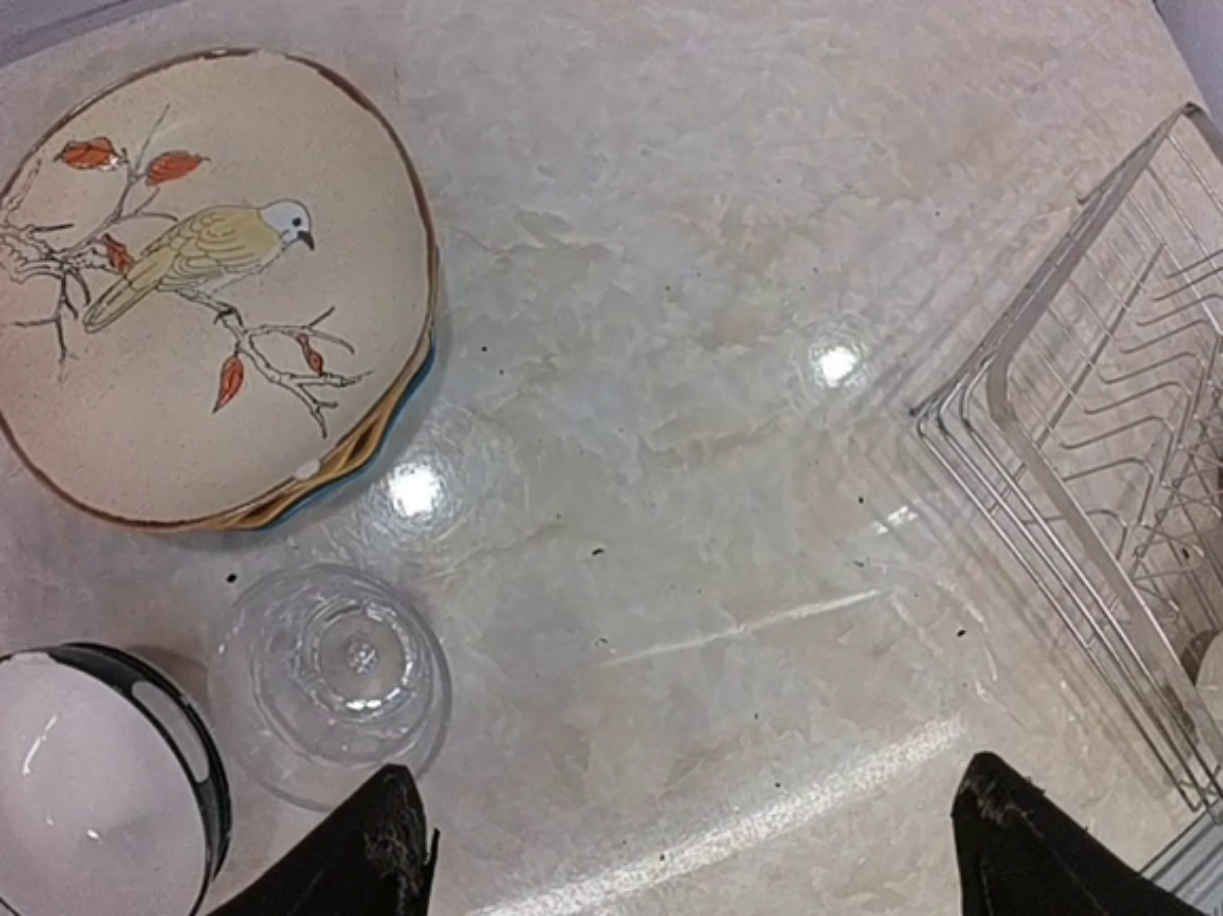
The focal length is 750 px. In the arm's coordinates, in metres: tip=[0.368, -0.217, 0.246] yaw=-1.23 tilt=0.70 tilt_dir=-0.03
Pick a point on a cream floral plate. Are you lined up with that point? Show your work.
Cream floral plate: at (218, 246)
Spot straight below the gripper: (530, 649)
Error right in the image ≈ -0.136 m
Error up in the image ≈ 0.158 m
Image right, in the arm's axes = (cos(yaw), sin(yaw)) = (cos(-1.23), sin(-1.23)) = (0.334, -0.942)
Image up, in the arm's axes = (-sin(yaw), cos(yaw)) = (0.942, 0.334)
Move = error right · image right + error up · image up = -0.136 · (0.334, -0.942) + 0.158 · (0.942, 0.334) = (0.103, 0.181) m
Target = tip + move = (0.368, -0.217) + (0.103, 0.181) = (0.471, -0.036) m
Length of the move = √(0.103² + 0.181²) = 0.208 m
Lined up (within 0.02 m)? 0.208 ≥ 0.02, so no
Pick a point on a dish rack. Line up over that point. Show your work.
Dish rack: at (1092, 426)
Spot straight below the gripper: (530, 649)
Error right in the image ≈ 0.346 m
Error up in the image ≈ 0.110 m
Image right, in the arm's axes = (cos(yaw), sin(yaw)) = (cos(-1.23), sin(-1.23)) = (0.334, -0.942)
Image up, in the arm's axes = (-sin(yaw), cos(yaw)) = (0.942, 0.334)
Move = error right · image right + error up · image up = 0.346 · (0.334, -0.942) + 0.110 · (0.942, 0.334) = (0.219, -0.289) m
Target = tip + move = (0.368, -0.217) + (0.219, -0.289) = (0.587, -0.506) m
Length of the move = √(0.219² + (-0.289)²) = 0.363 m
Already lined up (within 0.02 m)? 0.363 ≥ 0.02, so no
